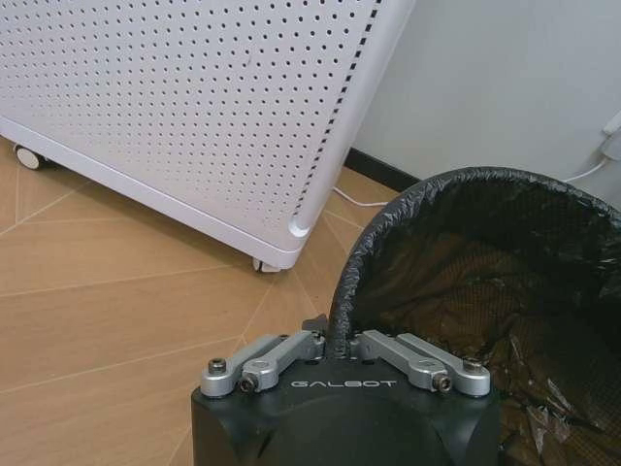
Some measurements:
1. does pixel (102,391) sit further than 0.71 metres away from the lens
no
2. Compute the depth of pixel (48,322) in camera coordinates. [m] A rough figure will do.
roughly 0.51 metres
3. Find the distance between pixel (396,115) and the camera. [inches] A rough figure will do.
roughly 38 inches
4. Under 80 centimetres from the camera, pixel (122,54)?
yes
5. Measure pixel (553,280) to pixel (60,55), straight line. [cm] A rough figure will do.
roughly 64 centimetres
